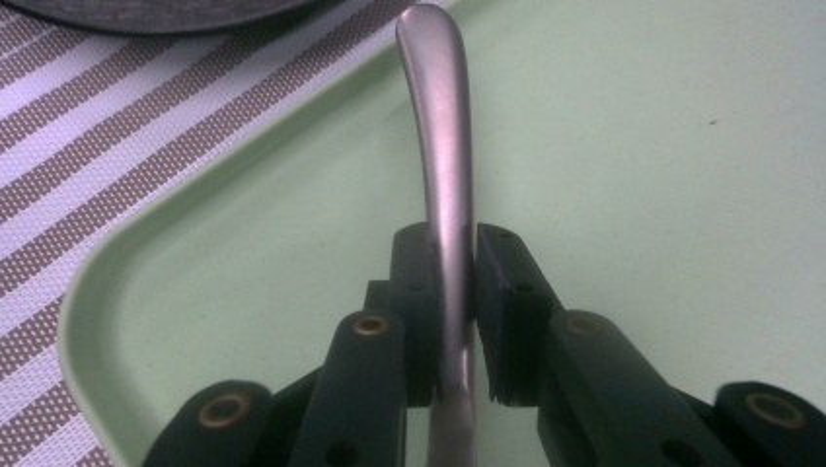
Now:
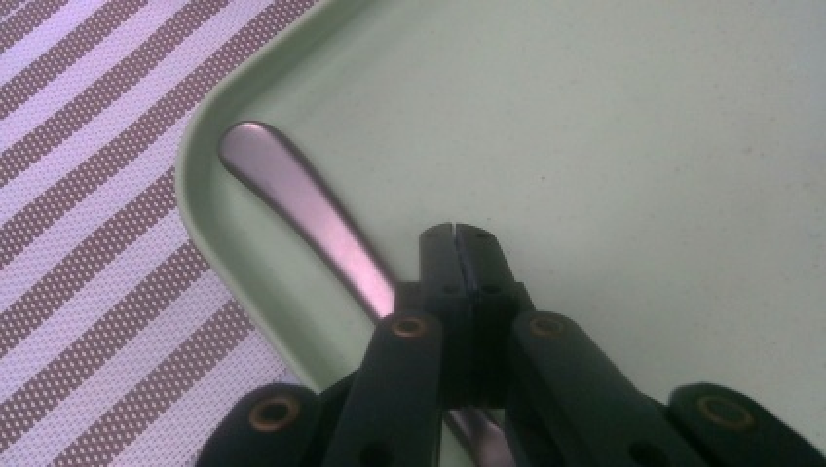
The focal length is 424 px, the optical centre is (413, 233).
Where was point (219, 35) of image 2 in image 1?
[127, 160]
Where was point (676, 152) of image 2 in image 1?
hidden
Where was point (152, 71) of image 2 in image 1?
[55, 189]
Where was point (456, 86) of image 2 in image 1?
[347, 236]
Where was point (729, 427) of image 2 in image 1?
on the gripper
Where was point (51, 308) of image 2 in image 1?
out of view
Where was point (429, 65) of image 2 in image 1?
[324, 213]
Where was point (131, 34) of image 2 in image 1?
[37, 148]
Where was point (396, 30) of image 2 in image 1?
[297, 175]
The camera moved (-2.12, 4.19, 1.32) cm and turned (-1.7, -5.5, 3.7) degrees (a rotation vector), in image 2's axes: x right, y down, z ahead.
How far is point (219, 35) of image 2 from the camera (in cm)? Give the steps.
Same point in image 1: (127, 160)
Lens distortion: small
Corrected for the turn = (127, 160) rotated by (1.7, 5.5, -3.7) degrees = (177, 168)
Shift in y = 168 - 35 = 133 px
Pixels from centre = 168 - 233 = -65 px
Depth = (focal length * move down - pixels from centre * move ahead) / shift = (424 * 4.19 - (-65) * 1.32) / 133 = (1776.56 - (-85.8)) / 133 = 1862.36 / 133 = 14.0 cm
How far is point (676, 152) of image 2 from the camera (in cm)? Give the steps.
Same point in image 1: hidden, so can't triangulate
Estimated depth ~ 11.9 cm
